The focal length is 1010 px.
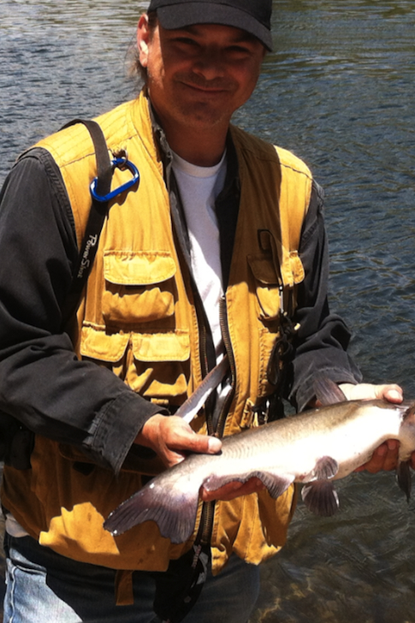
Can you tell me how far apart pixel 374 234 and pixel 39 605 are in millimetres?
7129

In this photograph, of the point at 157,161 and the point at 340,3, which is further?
the point at 340,3

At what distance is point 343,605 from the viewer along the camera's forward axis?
4.91 metres

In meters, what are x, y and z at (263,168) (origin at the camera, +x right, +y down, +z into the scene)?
(0.16, -0.42, 2.95)

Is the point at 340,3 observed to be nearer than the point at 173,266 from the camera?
No

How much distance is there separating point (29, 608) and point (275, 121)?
431 inches

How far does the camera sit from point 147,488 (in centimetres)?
248

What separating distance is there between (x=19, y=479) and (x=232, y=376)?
0.64 m

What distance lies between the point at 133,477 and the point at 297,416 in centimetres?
46

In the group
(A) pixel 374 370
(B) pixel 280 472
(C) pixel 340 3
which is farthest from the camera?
(C) pixel 340 3

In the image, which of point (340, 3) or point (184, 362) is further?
point (340, 3)

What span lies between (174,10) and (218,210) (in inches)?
21.8

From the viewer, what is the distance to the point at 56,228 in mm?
2493

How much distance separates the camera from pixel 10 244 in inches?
97.1

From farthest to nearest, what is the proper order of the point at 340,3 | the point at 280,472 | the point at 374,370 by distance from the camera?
the point at 340,3 > the point at 374,370 > the point at 280,472

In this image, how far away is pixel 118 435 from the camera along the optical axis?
8.20 feet

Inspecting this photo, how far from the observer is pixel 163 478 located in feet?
8.18

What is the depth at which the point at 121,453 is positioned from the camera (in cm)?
250

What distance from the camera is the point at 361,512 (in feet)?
18.6

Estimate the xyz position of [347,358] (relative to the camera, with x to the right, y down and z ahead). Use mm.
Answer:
(421, 140, 3040)

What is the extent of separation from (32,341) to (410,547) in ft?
11.5

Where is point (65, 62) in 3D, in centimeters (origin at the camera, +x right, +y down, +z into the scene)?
(-230, -403, 1634)

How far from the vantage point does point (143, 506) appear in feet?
8.09
